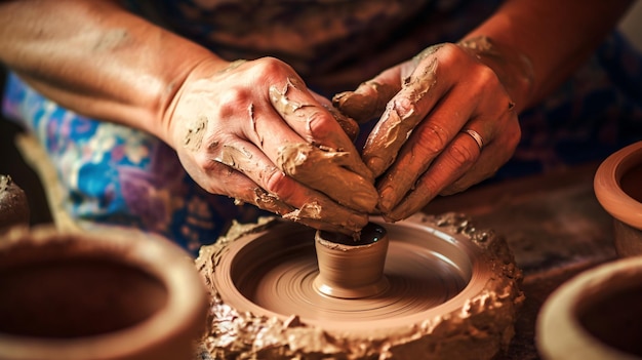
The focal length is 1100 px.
Taking depth into account, the point at (x=86, y=33) and the point at (x=129, y=277) are 18.6 in apart.
The Euclidean distance from the point at (x=277, y=197) to the small clay vessel @ (x=352, y=263) measures 2.8 in.
Of the small clay vessel @ (x=352, y=263) and the point at (x=129, y=277), the one farther from the camera is the small clay vessel @ (x=352, y=263).
